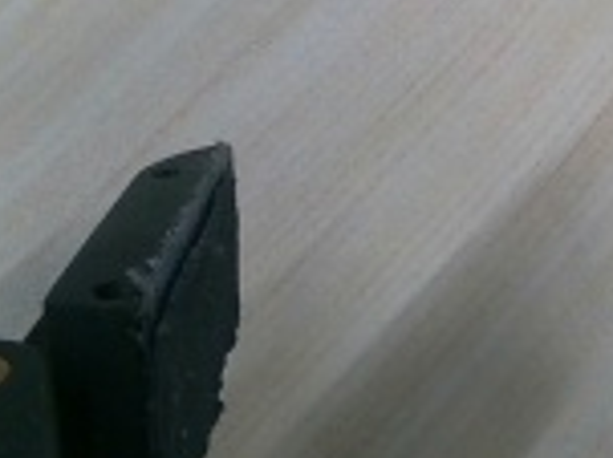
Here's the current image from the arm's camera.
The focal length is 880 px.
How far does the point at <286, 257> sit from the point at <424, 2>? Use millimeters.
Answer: About 47 mm.
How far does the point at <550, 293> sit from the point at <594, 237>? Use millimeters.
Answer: About 11 mm.
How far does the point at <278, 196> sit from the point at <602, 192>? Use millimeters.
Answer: About 49 mm.
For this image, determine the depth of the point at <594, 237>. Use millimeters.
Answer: Around 130 mm.
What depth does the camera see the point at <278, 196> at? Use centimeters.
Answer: Roughly 13.1 cm from the viewpoint.
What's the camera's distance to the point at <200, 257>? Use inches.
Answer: 3.3 in.
